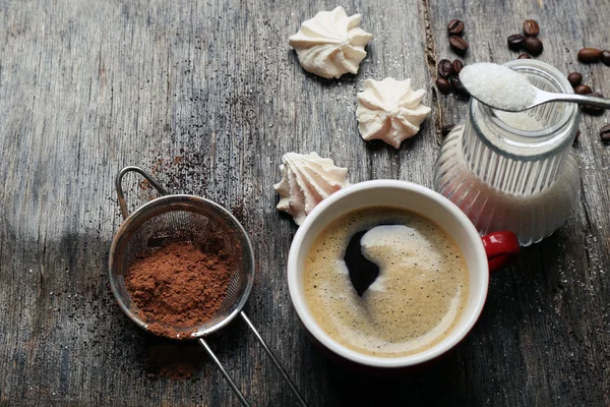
the cocoa powder mound at (179, 286) depth estimate = 22.6 in
gripper opening for the cocoa powder mound at (179, 286) = 2.1 in
the cup rim at (356, 354) to the glass jar at (513, 161) straight line = 4.5 in
